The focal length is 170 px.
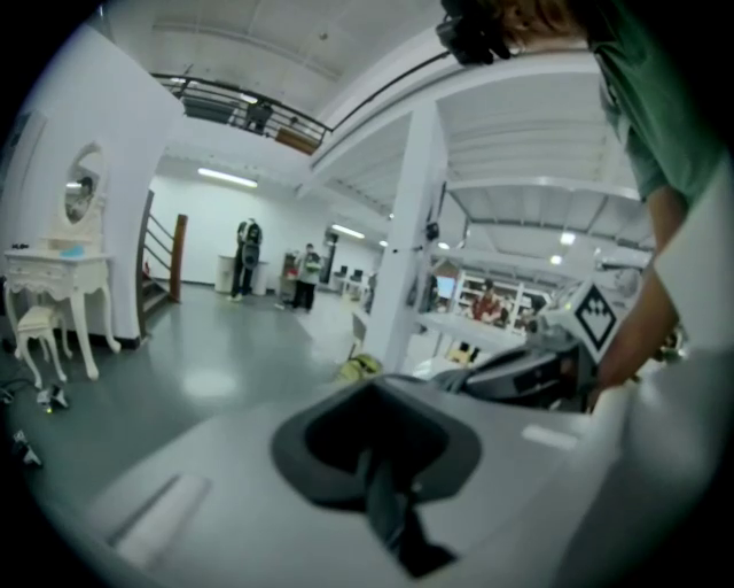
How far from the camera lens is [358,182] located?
116.32 inches

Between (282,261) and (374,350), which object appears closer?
(374,350)

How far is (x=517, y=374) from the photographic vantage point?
124mm

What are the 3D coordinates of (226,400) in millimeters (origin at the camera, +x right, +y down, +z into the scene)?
(-904, 671, 820)

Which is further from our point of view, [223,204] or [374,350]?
[223,204]

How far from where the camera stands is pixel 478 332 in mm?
876

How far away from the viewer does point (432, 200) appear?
990 mm

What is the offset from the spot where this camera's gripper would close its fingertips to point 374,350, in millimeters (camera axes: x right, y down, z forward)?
(34, 322, 1024)

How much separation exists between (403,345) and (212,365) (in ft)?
4.920

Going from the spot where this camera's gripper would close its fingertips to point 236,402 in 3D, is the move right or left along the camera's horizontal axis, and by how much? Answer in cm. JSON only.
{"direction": "left", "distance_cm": 84.4}

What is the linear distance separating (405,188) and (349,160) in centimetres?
150.0

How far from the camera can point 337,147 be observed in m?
1.948

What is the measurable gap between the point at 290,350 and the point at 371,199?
11.429 feet

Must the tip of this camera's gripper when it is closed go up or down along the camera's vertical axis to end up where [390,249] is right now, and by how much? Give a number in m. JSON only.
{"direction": "up", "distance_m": 0.348}

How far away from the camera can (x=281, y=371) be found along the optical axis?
52.18 inches

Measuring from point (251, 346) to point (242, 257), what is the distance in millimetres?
1718

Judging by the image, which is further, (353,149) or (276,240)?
(276,240)

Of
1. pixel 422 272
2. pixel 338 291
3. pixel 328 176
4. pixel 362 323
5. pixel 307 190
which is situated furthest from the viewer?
pixel 338 291

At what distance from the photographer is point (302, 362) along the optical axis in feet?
5.135

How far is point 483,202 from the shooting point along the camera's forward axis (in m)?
0.959

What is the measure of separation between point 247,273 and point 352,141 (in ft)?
8.748

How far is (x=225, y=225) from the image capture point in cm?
284.3

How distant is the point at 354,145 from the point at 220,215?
3065 mm

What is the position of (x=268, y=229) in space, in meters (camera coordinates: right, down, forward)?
(-2.249, -1.501, 3.477)

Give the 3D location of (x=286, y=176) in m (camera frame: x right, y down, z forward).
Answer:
(-1.508, -2.190, 2.646)

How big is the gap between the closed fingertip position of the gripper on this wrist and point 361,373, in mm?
918

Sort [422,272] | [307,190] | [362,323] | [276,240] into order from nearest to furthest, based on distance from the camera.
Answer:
[422,272] → [362,323] → [307,190] → [276,240]
